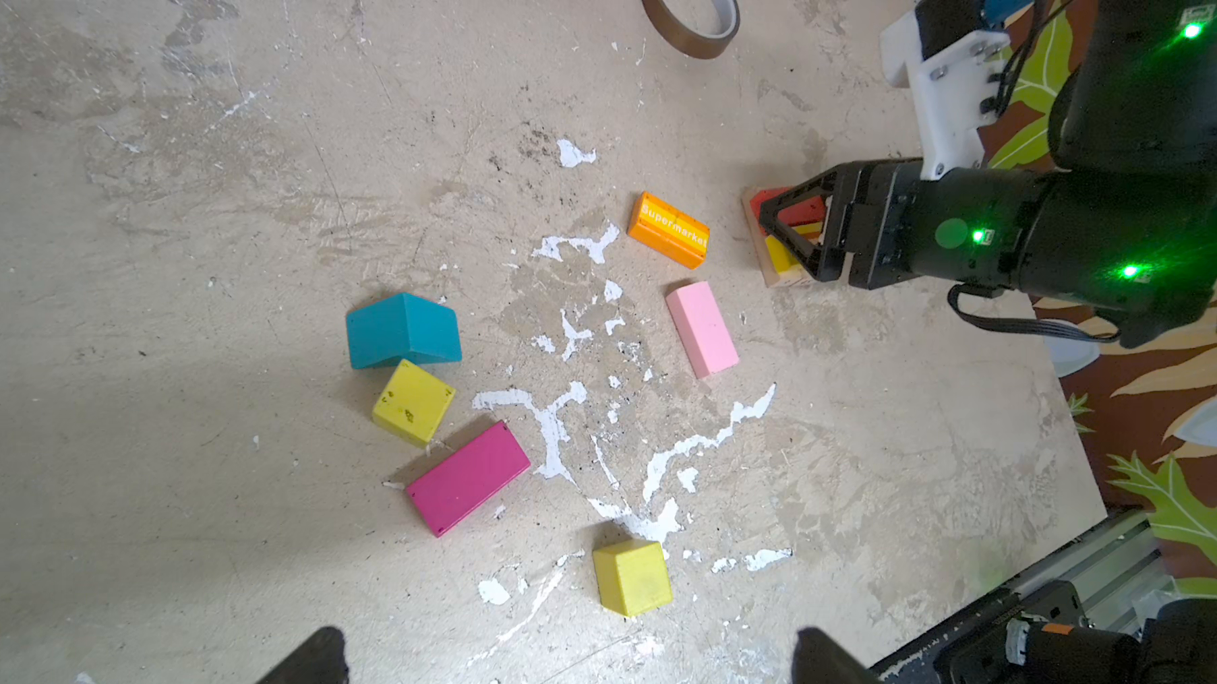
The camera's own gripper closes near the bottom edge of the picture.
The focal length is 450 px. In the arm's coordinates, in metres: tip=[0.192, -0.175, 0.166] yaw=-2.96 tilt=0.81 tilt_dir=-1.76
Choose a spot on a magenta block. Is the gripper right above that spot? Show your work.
Magenta block: pixel (468, 476)
Going straight down, the gripper lands at: (453, 586)
Offset right in the picture ≈ 0.001 m
Offset up in the picture ≈ 0.052 m
Picture right, in the arm's axes = (cos(yaw), sin(yaw)) = (cos(-2.96), sin(-2.96)) = (-0.984, -0.181)
Picture up, in the arm's axes = (-sin(yaw), cos(yaw)) = (0.181, -0.984)
Move = offset right × picture right + offset up × picture up = 0.001 × (-0.984, -0.181) + 0.052 × (0.181, -0.984) = (0.008, -0.051) m
Target = tip + move = (0.192, -0.175) + (0.008, -0.051) = (0.200, -0.226) m
Distance to move = √(0.008² + (-0.051)²) = 0.052 m
Lined up (within 0.02 m)? 0.052 ≥ 0.02, so no
